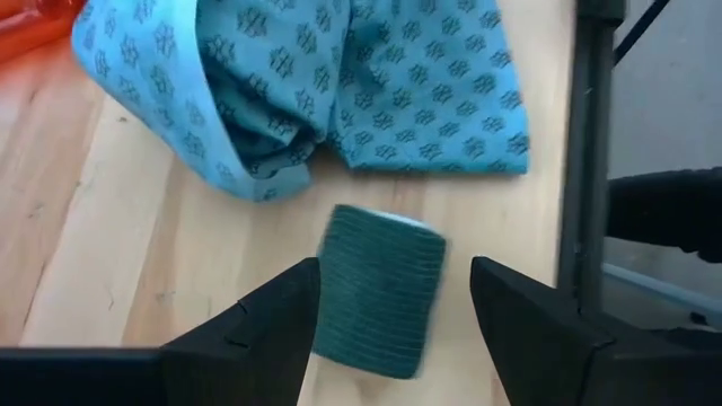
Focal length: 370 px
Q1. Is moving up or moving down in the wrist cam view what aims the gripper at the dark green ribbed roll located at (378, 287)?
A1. down

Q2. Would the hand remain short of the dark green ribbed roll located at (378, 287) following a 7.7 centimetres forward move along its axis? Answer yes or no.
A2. no

